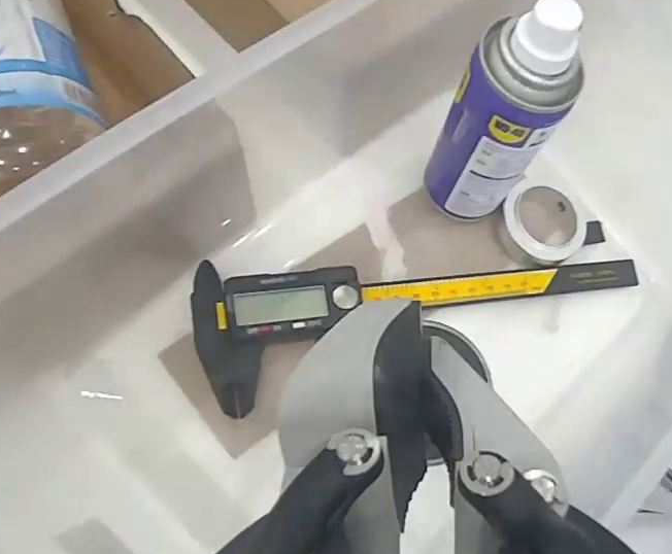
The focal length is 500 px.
Next: pixel (435, 209) or pixel (85, 99), which is closer to the camera? Tell me briefly. The nearer one is pixel (85, 99).
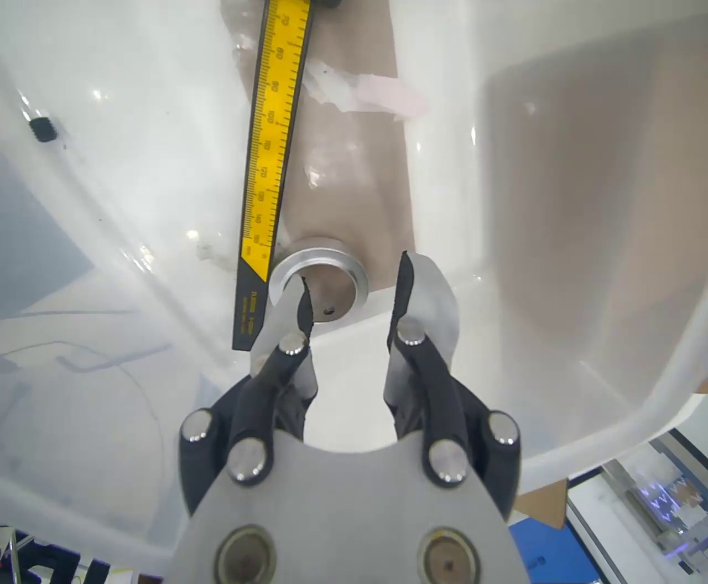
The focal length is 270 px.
Next: pixel (207, 395) or pixel (270, 167), which is closer to the camera? Tell me briefly. The nearer one is pixel (270, 167).
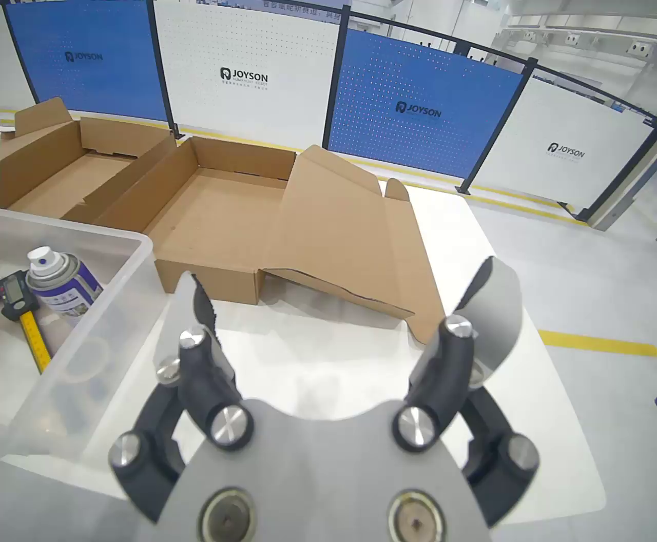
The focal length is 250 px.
Next: pixel (110, 503) or pixel (96, 96), which is closer to the camera? Tell me briefly. The nearer one is pixel (110, 503).
